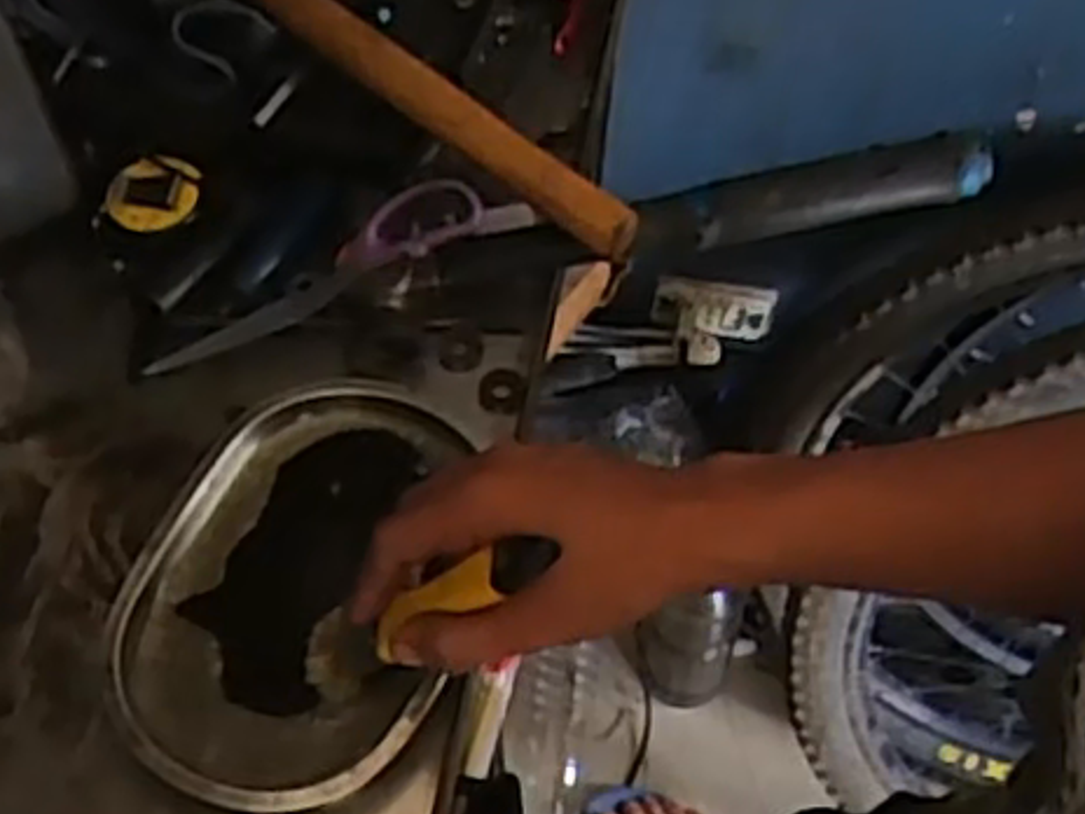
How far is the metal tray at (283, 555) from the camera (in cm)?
67.7
